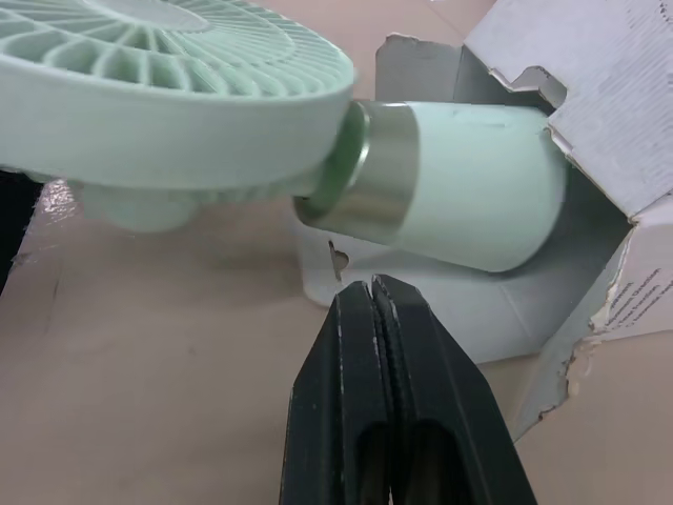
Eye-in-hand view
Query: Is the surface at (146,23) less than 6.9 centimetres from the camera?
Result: no
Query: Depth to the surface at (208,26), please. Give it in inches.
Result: around 4.9 inches
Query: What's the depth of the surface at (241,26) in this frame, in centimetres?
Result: around 13.3 centimetres
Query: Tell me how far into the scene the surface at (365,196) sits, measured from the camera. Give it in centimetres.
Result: around 12.9 centimetres
